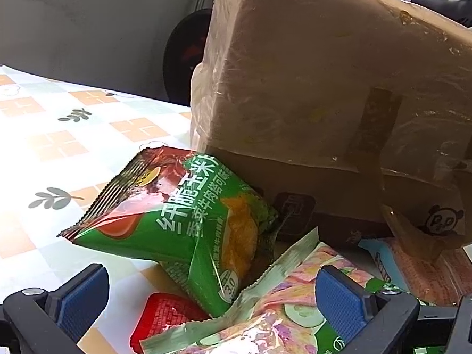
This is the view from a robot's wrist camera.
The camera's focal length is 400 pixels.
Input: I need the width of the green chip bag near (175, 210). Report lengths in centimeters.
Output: Around 10.8 centimeters across.
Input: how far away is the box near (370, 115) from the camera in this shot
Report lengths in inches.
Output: Its depth is about 10.8 inches.
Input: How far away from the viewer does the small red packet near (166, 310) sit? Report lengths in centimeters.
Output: About 23.5 centimeters from the camera.
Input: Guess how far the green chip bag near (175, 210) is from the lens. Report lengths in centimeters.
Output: Estimated at 23.8 centimeters.
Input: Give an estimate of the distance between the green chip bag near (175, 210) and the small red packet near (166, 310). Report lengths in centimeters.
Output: Roughly 6.2 centimeters in a straight line.
